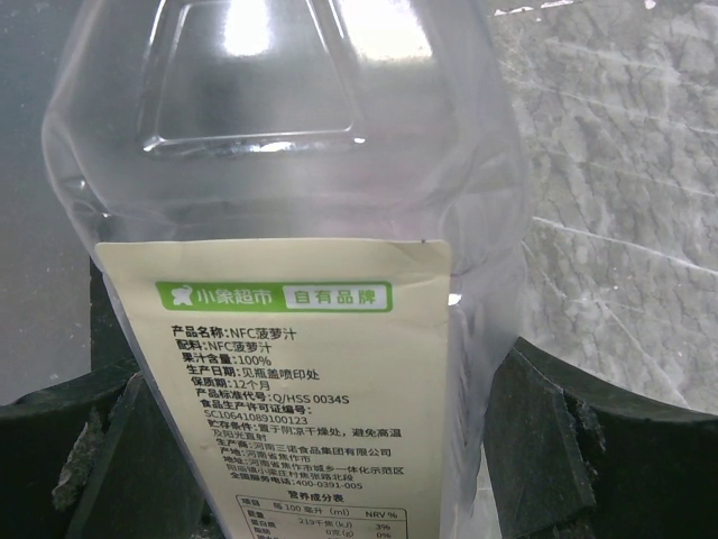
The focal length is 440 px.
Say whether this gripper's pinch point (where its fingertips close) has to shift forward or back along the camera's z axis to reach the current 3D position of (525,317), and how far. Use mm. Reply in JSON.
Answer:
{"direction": "forward", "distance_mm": 105}

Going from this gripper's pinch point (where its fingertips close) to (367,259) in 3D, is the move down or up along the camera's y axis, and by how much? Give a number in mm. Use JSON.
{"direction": "up", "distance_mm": 19}

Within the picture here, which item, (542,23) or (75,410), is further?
(542,23)

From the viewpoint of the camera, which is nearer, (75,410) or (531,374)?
(75,410)

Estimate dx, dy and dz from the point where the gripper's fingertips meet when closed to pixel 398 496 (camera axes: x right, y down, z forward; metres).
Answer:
(0.011, 0.025, -0.066)

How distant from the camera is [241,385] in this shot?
2.86 inches

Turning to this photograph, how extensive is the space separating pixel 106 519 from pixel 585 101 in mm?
288

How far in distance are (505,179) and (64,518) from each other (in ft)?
0.90

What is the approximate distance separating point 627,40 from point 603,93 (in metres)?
0.03

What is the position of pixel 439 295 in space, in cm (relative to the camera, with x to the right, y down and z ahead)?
(1.0, 0.4, 6.1)

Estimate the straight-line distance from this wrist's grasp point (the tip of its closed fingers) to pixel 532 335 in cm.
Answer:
14.6

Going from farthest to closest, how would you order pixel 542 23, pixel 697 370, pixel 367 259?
1. pixel 542 23
2. pixel 697 370
3. pixel 367 259

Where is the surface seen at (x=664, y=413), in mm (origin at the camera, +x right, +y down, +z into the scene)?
(45, 22, 66)

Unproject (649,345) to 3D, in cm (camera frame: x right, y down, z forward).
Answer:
(15.6, 4.3, 24.1)

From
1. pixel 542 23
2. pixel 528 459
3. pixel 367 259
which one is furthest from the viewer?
pixel 542 23

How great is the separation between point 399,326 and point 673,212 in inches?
9.79

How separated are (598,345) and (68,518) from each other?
9.87 inches

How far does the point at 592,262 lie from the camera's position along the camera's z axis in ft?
0.82

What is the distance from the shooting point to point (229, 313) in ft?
0.21

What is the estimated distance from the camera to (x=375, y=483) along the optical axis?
0.08 meters

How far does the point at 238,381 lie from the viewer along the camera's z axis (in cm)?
7.2

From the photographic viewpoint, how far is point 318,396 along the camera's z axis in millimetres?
72

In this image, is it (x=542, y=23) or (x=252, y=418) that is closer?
(x=252, y=418)

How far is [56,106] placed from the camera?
323 millimetres

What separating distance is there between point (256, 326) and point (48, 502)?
3.9 centimetres

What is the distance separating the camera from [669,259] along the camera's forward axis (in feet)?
0.80

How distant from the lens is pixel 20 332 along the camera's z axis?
0.32m
